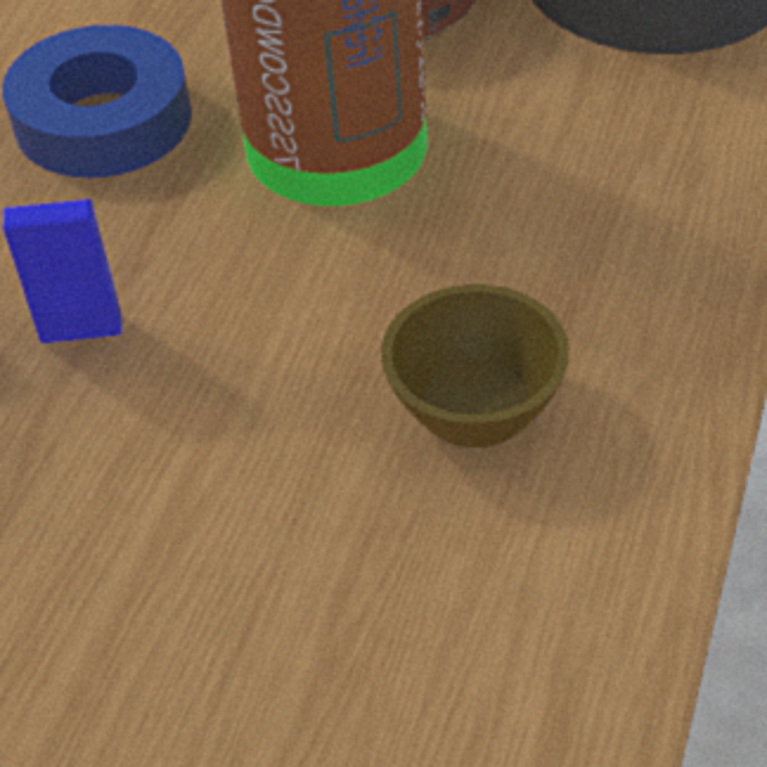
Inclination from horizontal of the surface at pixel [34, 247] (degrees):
90
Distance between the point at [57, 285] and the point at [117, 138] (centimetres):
8
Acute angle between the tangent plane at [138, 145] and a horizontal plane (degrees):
90
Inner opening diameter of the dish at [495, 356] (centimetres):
5
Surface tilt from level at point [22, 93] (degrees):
0
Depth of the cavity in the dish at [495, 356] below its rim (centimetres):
2
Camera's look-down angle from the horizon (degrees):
48
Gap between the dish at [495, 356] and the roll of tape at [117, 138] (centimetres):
14
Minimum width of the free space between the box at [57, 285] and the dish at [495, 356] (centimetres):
9
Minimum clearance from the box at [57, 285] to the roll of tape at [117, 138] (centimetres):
7
